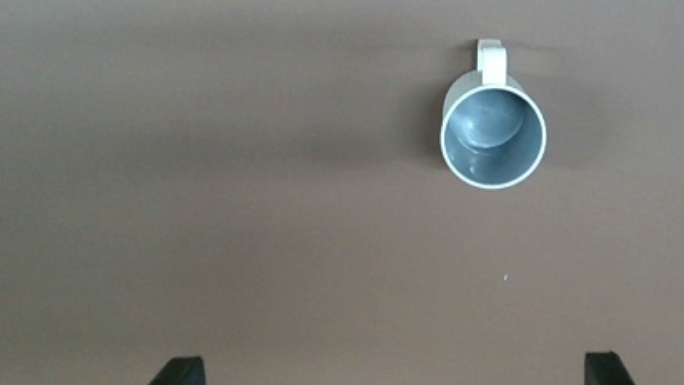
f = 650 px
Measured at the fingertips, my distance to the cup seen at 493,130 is 425 millimeters.
